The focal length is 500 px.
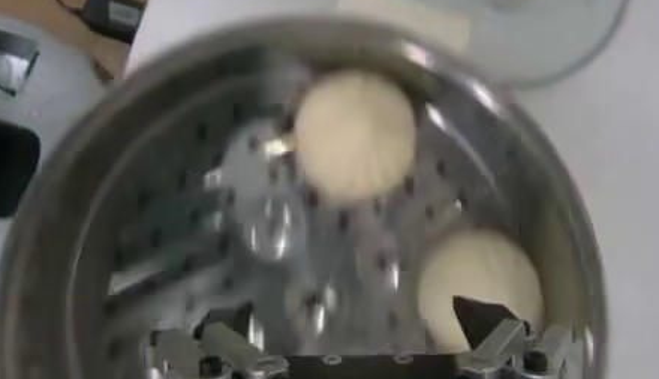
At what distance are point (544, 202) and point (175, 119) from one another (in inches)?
8.75

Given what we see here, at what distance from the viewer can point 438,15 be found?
27.9 centimetres

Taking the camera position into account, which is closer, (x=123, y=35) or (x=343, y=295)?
(x=343, y=295)

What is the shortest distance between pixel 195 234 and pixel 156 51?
0.235 metres

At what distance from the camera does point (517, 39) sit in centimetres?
49.4

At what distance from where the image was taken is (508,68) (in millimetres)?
490

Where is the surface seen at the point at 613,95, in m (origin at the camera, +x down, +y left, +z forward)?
(-0.097, -0.292, 0.503)

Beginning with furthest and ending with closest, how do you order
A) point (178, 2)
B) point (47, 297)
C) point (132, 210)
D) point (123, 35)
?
point (123, 35) > point (178, 2) > point (132, 210) > point (47, 297)

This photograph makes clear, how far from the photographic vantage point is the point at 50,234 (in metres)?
0.248

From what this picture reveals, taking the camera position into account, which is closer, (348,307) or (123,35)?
(348,307)

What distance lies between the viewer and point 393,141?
281 millimetres

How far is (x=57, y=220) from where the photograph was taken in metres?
0.254

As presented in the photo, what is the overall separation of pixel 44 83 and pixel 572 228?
0.971 metres

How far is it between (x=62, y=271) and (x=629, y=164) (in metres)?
0.512

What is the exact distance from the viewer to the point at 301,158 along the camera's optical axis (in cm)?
29.9

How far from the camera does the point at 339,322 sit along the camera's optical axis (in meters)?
0.306

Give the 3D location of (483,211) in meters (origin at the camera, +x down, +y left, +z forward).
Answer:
(0.015, -0.099, 0.317)

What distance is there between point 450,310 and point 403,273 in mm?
44

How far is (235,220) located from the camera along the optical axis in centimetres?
30.4

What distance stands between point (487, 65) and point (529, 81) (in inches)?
1.80

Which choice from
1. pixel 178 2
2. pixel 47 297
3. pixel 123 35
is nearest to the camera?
pixel 47 297

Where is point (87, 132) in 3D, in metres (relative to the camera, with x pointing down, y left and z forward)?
(-0.027, 0.114, 0.232)

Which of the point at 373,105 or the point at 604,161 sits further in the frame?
the point at 604,161
